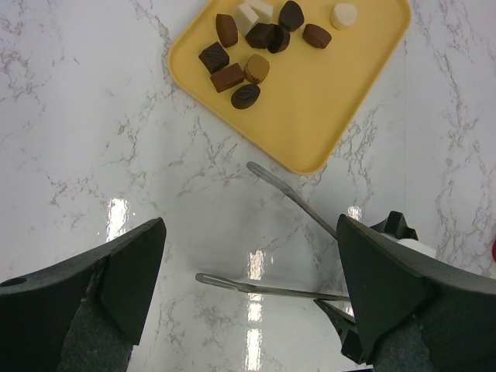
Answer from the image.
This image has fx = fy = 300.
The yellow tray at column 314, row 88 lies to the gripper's right.
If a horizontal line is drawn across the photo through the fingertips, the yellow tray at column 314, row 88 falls above it.
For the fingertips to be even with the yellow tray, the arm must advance 10.3 inches.
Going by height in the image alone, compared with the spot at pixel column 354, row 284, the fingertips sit higher.
